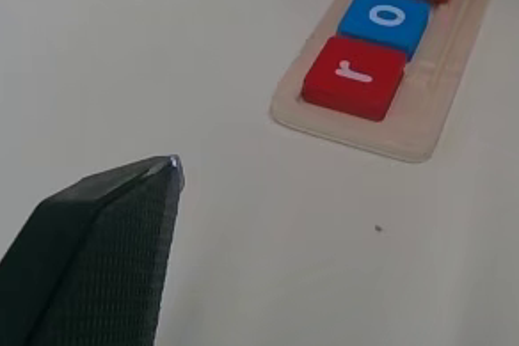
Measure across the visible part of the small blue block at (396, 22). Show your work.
True span ~ 3.1 cm
Edges: (351, 6), (423, 32)
Apparent span = sqrt((423 - 351)**2 + (32 - 6)**2) = 77 px
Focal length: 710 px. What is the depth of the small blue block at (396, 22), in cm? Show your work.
Depth = focal length * true span / apparent span = 710 * 3.1 / 77 = 28.6 cm
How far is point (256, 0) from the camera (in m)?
0.289
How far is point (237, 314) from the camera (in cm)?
19.1
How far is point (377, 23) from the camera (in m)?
0.275
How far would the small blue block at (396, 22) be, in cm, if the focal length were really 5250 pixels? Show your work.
Depth = focal length * true span / apparent span = 5250 * 3.1 / 77 = 211.4 cm
